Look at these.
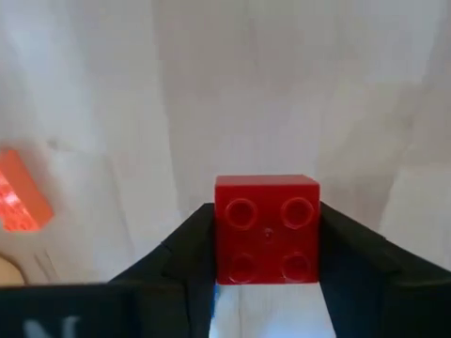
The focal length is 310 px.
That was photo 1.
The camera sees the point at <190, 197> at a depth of 22.1 centimeters.
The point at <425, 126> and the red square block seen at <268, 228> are 12.4 centimeters apart.
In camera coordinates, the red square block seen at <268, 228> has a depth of 9.1 centimeters.
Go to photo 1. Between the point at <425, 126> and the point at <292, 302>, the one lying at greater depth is the point at <292, 302>.
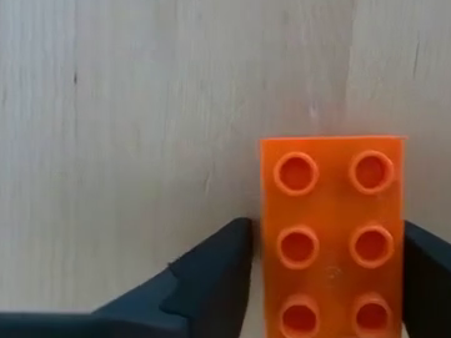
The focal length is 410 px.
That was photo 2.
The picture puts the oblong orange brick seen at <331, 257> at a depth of 8.2 centimeters.
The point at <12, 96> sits 11.5 centimeters from the camera.
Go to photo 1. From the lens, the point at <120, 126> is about 20.2 centimeters away.
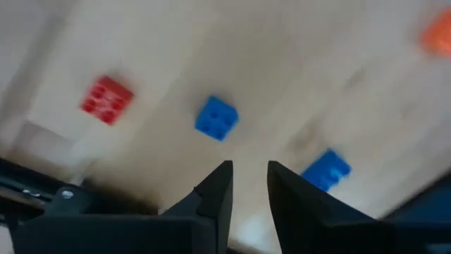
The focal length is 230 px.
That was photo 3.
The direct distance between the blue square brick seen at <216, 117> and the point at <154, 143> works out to 7.8 centimeters.
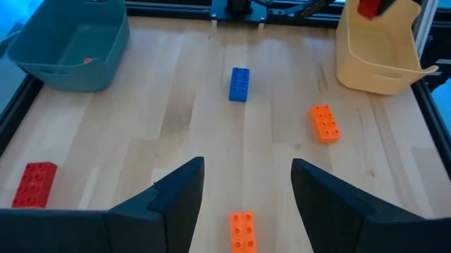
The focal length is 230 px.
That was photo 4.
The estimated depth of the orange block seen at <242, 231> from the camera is 29.9 centimeters.
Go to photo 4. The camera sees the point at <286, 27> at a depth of 53.1 centimeters.
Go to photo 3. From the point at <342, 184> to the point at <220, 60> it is 24.2 centimeters.
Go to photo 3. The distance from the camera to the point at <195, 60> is 20.7 centimeters.
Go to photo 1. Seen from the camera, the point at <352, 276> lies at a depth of 7.3 centimeters.
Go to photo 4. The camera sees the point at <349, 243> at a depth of 6.3 centimeters.
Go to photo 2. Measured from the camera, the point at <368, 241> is 8.1 centimeters away.
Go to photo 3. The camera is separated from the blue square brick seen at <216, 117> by 21.8 centimeters.
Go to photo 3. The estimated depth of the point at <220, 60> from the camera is 21.0 centimeters.
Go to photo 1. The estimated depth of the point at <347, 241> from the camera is 7.5 centimeters.
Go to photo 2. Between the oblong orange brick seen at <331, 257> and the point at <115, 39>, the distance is 7.7 centimeters.
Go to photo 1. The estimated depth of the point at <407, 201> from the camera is 18.6 centimeters.
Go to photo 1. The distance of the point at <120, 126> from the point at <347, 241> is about 16.7 centimeters.
